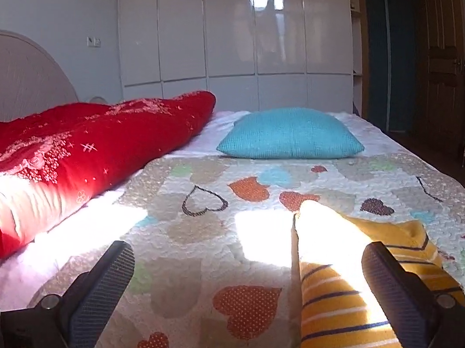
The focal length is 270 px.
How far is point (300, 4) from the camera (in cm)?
200.9
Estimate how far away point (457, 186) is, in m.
0.527
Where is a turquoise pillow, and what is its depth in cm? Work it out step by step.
Pixel: (290, 133)
Endpoints: (227, 133), (352, 133)
Apparent size = 352 - 227 = 125 px
Actual size: about 38.4 cm
Distance from the camera = focal length * actual size / apparent size = 270 * 38.4 / 125 = 82.9 cm
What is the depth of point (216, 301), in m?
0.327
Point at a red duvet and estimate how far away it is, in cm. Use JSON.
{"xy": [32, 173], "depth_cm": 44.7}
